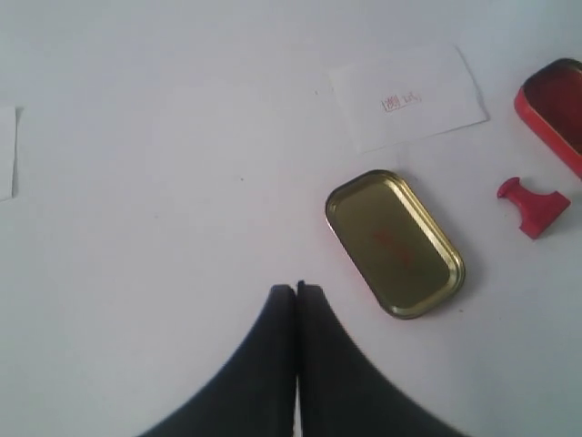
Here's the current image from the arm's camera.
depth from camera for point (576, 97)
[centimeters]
About 45.1 cm

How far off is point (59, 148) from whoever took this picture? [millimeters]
About 462 mm

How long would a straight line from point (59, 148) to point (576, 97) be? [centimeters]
About 52.5 cm

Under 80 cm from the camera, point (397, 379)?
Yes

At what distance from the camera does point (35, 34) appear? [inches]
About 20.8 in

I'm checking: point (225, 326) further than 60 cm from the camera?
No

